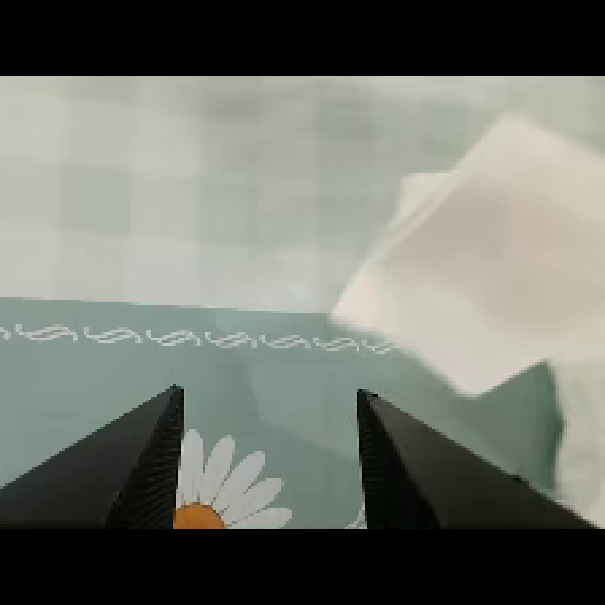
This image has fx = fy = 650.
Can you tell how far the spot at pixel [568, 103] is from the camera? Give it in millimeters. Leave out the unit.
497
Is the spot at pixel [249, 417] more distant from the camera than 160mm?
yep
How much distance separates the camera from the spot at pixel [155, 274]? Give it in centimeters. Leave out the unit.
37.4
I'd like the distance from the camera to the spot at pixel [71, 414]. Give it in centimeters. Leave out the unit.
34.9
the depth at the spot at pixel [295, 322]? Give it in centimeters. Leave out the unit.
40.1
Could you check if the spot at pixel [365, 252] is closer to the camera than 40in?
yep
